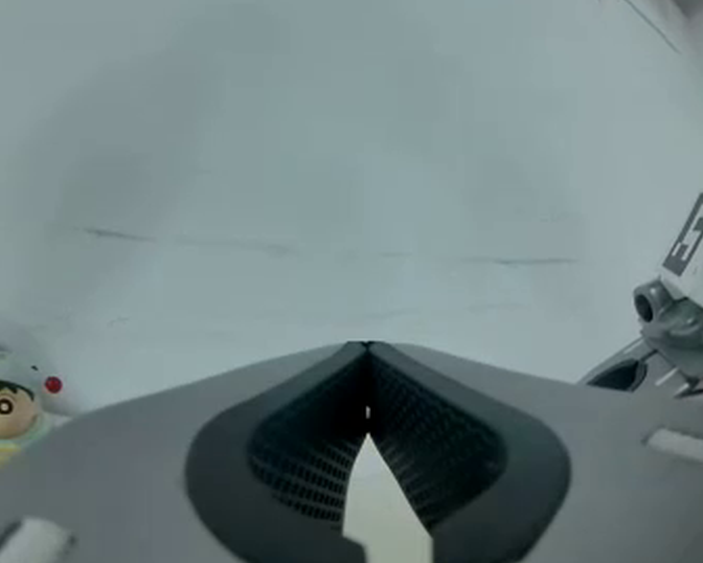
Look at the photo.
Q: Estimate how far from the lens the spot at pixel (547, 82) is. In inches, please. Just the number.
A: 23.1
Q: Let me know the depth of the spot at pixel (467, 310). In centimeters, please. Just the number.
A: 62.1
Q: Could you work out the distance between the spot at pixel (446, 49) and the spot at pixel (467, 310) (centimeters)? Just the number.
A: 52.9
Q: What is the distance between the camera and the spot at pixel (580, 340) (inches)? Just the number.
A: 30.7
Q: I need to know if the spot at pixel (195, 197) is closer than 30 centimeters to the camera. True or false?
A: false
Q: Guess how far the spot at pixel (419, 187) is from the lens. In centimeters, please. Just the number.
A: 53.4
